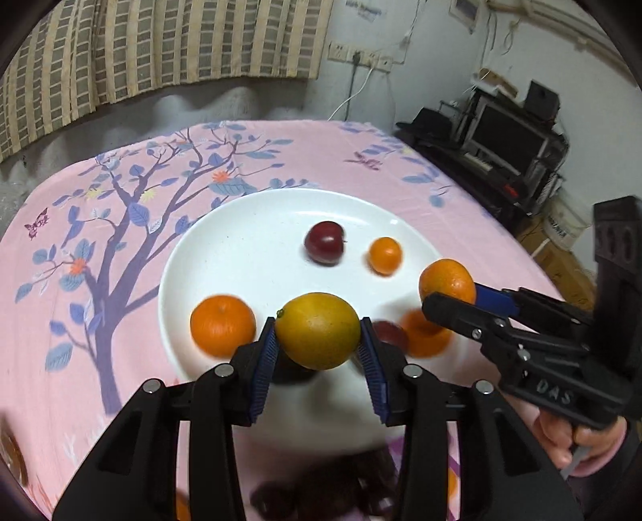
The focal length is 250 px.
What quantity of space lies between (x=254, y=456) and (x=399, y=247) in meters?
0.21

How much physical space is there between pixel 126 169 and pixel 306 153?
12.95 inches

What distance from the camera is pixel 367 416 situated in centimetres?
14.2

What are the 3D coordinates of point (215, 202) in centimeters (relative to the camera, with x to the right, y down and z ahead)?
(-12.7, -7.6, 28.3)

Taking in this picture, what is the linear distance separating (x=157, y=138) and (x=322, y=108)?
30.53 inches

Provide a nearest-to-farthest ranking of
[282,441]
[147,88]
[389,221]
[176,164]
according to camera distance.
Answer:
[282,441], [389,221], [176,164], [147,88]

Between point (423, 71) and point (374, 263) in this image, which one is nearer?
point (374, 263)

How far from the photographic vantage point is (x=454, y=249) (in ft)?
0.94

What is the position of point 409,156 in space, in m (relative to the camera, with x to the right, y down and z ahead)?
(0.196, -0.227, 0.465)

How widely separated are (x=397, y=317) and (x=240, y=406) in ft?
0.58

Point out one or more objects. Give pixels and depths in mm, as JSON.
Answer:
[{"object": "lemon", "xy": [316, 336], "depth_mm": 99}, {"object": "plate", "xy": [225, 224], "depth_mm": 232}]

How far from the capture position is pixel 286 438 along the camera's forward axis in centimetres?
11.3

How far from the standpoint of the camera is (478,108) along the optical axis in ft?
3.26

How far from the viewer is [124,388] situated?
0.13 metres

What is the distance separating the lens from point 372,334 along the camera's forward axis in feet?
0.34

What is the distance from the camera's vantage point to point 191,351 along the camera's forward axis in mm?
144

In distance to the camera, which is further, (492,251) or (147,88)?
(147,88)

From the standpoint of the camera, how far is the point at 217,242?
22.2cm
